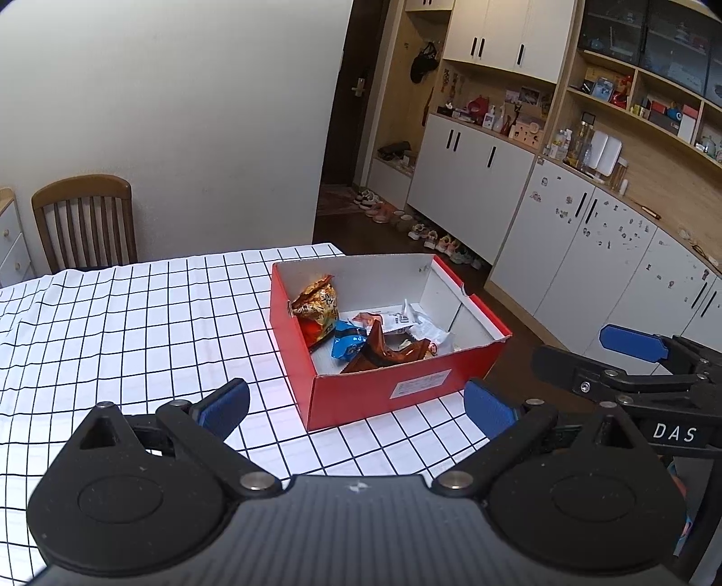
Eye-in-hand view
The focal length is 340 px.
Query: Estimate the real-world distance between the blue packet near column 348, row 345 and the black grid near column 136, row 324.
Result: A straight line from the blue packet near column 348, row 345 to the black grid near column 136, row 324 would be 30.6 cm long.
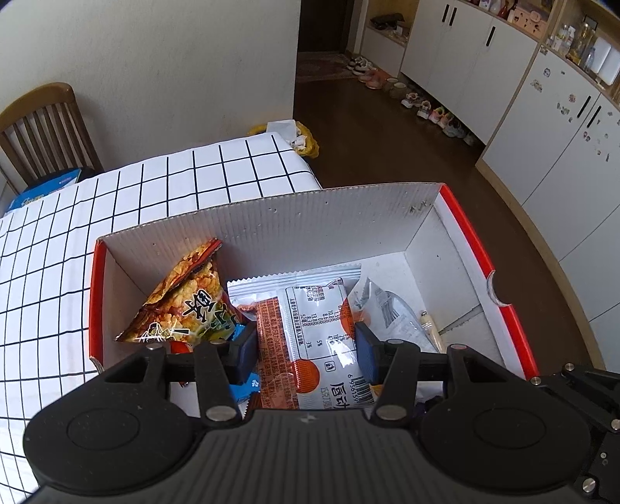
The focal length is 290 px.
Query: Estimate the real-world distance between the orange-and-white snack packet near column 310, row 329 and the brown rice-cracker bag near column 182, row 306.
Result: A straight line from the orange-and-white snack packet near column 310, row 329 to the brown rice-cracker bag near column 182, row 306 would be 8.6 cm long.
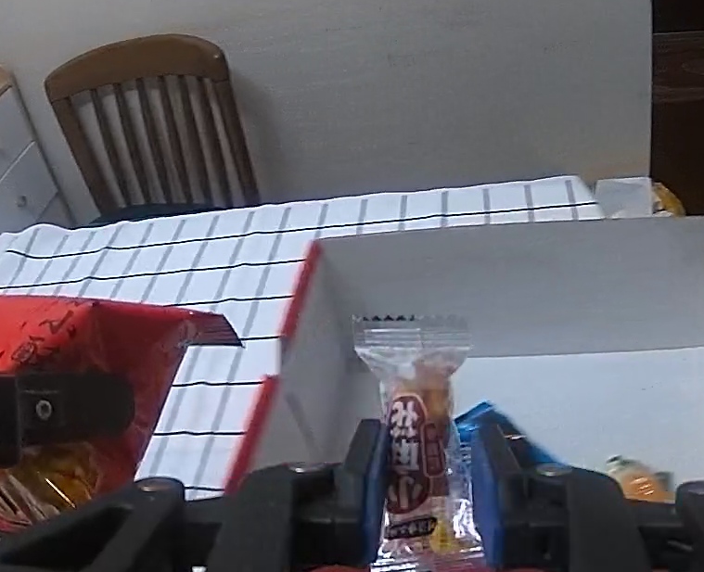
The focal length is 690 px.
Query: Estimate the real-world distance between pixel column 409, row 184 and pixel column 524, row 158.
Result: A straight line from pixel column 409, row 184 to pixel column 524, row 158 would be 22.1 cm long.
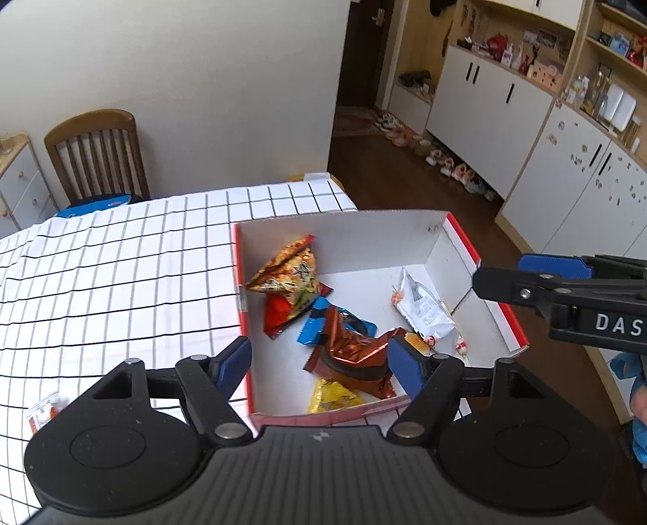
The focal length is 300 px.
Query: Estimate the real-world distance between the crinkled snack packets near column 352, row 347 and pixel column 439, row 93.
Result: A straight line from the crinkled snack packets near column 352, row 347 to pixel column 439, row 93 would be 218.3 cm long.
